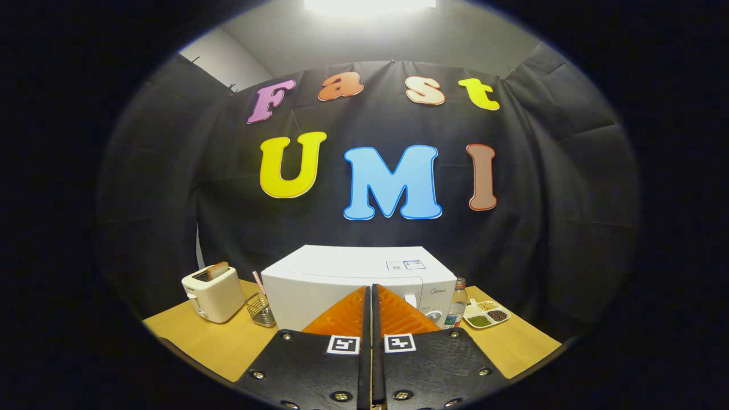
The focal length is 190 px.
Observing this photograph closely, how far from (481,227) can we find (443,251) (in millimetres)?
187

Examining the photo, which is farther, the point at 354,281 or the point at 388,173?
the point at 388,173

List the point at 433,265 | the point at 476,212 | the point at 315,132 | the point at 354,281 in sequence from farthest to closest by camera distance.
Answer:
the point at 315,132 > the point at 476,212 > the point at 433,265 > the point at 354,281

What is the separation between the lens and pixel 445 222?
0.624m

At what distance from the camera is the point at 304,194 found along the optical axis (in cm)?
67.0

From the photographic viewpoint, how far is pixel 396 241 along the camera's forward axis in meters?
0.635

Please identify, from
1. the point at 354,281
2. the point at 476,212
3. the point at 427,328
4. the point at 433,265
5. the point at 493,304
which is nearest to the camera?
the point at 427,328

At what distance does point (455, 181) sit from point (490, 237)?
290 millimetres

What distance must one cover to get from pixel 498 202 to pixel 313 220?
72.1 cm

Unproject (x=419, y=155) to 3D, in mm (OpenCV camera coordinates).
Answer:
(178, -237, 630)

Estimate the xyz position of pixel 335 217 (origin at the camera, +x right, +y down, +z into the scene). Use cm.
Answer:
(-12.3, 2.0, 66.0)

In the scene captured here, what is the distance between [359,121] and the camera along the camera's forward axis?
0.668 metres

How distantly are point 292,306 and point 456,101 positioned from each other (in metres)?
1.019

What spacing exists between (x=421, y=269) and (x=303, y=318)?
0.275 meters

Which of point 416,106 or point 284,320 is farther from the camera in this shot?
point 416,106

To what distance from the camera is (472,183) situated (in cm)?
61.6

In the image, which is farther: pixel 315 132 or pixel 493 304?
pixel 315 132

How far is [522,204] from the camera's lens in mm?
587

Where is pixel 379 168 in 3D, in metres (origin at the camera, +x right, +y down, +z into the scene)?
(0.032, -0.176, 0.643)

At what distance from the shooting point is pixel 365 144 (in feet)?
2.155

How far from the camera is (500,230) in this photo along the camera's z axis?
2.010 ft

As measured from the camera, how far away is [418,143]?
63.6cm

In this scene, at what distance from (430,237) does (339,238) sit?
32.4 cm
